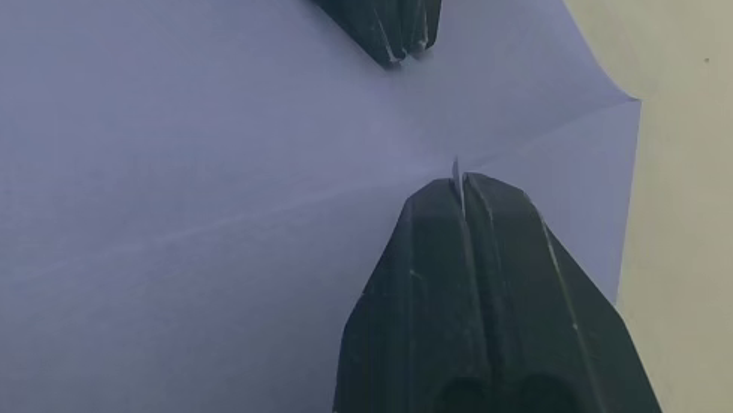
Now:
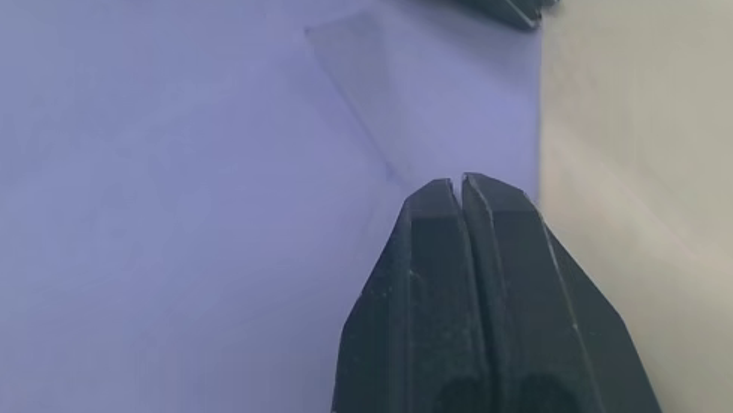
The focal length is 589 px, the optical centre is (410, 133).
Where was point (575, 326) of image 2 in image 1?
on the gripper
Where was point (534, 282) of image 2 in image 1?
on the gripper
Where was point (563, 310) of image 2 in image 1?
on the gripper
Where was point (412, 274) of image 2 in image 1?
on the gripper
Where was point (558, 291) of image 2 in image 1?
on the gripper
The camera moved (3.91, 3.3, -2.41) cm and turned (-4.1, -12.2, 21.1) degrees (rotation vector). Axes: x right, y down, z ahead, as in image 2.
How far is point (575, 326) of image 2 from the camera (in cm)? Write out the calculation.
Match in image 1: it moves with the camera, so can't triangulate
Depth by eye ≈ 6.2 cm
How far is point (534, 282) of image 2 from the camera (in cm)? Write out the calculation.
Match in image 1: it moves with the camera, so can't triangulate
Depth by eye ≈ 6.6 cm
